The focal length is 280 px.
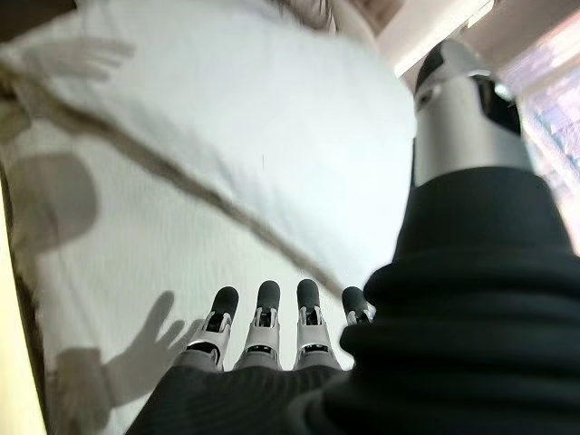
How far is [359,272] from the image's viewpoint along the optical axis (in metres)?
0.385

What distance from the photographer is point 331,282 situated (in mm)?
361

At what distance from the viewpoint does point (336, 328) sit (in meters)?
0.349

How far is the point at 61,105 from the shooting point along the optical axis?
1.058 ft
